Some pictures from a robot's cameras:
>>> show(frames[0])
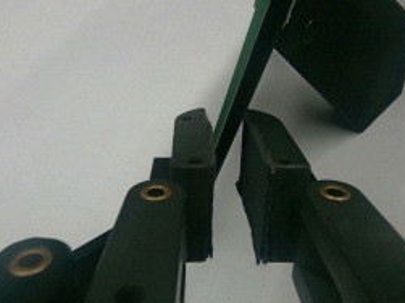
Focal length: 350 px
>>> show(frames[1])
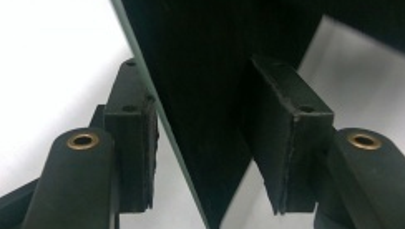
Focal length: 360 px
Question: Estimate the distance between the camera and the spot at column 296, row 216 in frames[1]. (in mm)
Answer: 149 millimetres

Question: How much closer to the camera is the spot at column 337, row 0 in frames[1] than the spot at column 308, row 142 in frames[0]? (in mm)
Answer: 85 millimetres

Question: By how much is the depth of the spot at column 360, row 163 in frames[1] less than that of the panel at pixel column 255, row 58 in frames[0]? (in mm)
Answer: 20 millimetres

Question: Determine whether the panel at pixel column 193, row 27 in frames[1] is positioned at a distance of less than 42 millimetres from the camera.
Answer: no

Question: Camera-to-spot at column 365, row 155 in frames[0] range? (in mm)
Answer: 196 millimetres

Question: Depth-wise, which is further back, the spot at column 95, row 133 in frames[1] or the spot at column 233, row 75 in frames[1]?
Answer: the spot at column 233, row 75 in frames[1]

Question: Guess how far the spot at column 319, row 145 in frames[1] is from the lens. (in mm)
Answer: 80 millimetres

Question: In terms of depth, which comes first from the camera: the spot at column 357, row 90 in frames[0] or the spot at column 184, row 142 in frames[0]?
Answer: the spot at column 184, row 142 in frames[0]

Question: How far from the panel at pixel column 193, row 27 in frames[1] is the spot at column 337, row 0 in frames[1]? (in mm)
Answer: 61 millimetres

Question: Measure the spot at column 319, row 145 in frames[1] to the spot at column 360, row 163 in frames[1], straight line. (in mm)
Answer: 12 millimetres

